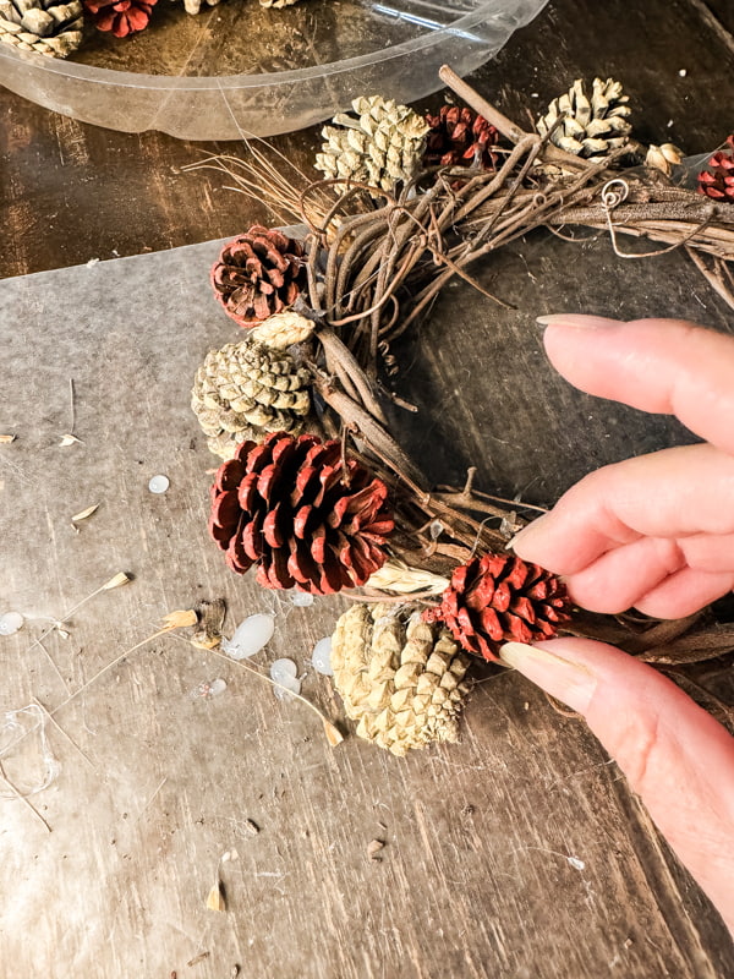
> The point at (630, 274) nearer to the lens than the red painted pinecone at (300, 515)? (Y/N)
N
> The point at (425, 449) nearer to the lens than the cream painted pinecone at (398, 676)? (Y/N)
N
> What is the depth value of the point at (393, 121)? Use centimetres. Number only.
23.9
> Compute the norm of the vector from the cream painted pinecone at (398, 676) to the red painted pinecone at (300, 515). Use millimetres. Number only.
38
